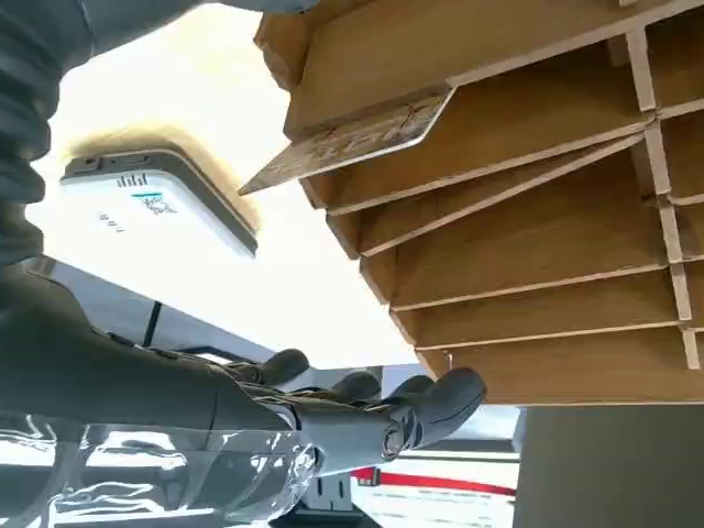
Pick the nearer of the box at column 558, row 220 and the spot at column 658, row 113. the spot at column 658, row 113
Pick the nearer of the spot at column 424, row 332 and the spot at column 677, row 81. the spot at column 677, row 81
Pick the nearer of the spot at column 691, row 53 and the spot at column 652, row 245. the spot at column 691, row 53
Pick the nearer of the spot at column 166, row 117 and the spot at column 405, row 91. the spot at column 405, row 91
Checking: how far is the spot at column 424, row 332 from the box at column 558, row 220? approximately 7 cm
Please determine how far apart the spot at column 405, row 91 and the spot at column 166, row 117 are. approximately 18 cm
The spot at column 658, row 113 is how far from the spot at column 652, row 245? approximately 5 cm
